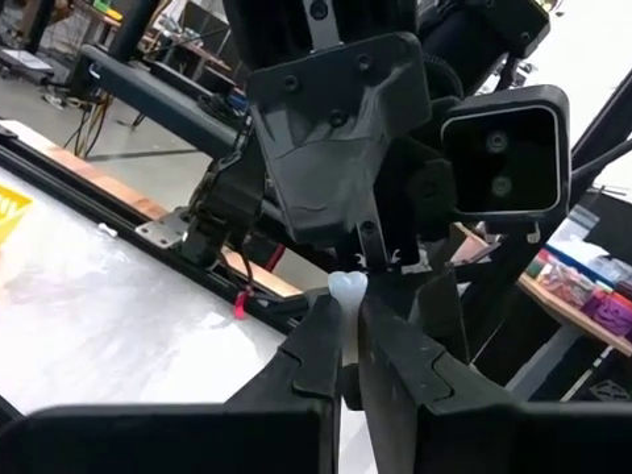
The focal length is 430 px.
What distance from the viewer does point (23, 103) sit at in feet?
10.576

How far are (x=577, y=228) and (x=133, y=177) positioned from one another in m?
3.056

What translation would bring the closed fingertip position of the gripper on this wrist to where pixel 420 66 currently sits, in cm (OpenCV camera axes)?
(2.4, -7.4, 2.5)

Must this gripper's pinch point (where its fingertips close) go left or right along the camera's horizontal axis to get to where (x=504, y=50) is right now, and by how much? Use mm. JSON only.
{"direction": "right", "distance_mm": 87}

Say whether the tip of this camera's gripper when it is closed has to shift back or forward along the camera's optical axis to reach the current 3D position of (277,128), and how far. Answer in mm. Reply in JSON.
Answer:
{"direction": "forward", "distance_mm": 26}

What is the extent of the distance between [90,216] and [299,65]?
53.1 cm

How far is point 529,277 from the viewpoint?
2186mm

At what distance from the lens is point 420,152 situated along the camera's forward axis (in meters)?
0.176

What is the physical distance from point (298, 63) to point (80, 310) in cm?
37.5

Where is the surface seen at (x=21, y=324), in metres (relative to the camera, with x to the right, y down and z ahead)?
(-0.249, 0.074, 0.354)

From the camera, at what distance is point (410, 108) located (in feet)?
0.454

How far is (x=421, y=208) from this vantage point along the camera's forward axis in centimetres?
18.2

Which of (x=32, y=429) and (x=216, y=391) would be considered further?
(x=216, y=391)

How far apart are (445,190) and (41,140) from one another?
2.420ft

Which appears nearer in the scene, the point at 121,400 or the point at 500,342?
the point at 121,400

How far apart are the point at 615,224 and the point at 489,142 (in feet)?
10.118

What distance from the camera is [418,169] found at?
0.582 ft

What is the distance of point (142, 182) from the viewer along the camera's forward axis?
10.338 feet

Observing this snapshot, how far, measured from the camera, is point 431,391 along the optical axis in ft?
0.202

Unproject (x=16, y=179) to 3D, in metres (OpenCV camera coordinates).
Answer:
(-0.394, -0.075, 0.551)

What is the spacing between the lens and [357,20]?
149mm

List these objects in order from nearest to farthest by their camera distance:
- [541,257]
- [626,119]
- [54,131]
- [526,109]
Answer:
[526,109]
[626,119]
[541,257]
[54,131]

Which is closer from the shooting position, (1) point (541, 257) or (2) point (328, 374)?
(2) point (328, 374)

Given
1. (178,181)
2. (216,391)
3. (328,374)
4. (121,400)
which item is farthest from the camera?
(178,181)

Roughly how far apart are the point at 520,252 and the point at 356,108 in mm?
476

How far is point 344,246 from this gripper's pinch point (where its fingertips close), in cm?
7.8

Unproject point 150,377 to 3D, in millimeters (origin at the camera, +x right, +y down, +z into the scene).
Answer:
(-151, 128, 384)
